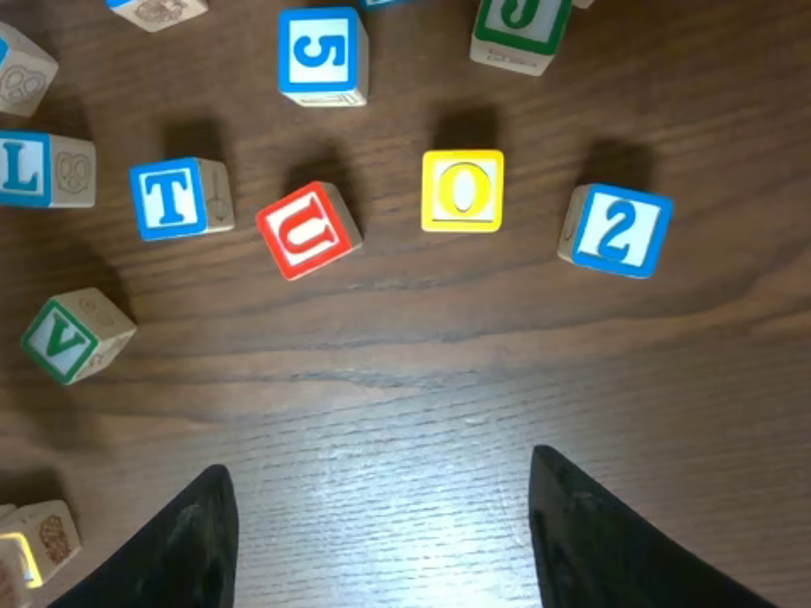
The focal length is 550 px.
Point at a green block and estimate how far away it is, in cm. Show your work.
Position in the image: (534, 36)
Edge pixels: (477, 27), (565, 27)
Size in the image = 565 - 477 = 88 px
Physical size ≈ 3.0 cm
Distance from the camera = focal length * physical size / size in the image = 550 * 3.0 / 88 = 18.8 cm
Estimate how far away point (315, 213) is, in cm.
21.3
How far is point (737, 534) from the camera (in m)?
0.239
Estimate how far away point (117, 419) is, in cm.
27.7
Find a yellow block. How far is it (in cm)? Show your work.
Position in the image: (463, 171)
Edge pixels: (463, 151), (463, 232)
Size in the image = 232 - 151 = 81 px
Physical size ≈ 3.0 cm
Distance from the camera = focal length * physical size / size in the image = 550 * 3.0 / 81 = 20.4 cm
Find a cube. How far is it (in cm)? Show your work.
Position in the image: (617, 217)
Edge pixels: (605, 271), (624, 189)
Size in the image = sqrt((624 - 605)^2 + (271 - 189)^2) = 84 px
Physical size ≈ 3.0 cm
Distance from the camera = focal length * physical size / size in the image = 550 * 3.0 / 84 = 19.6 cm
